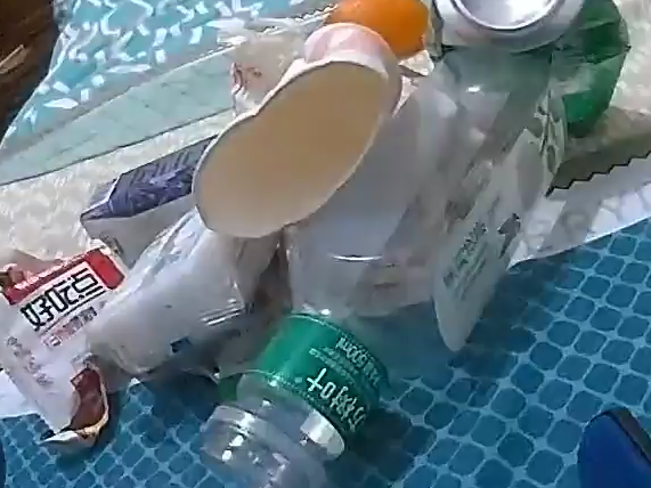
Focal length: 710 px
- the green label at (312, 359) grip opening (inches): 1.0
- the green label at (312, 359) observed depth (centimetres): 21.2
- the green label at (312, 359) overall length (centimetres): 3.9
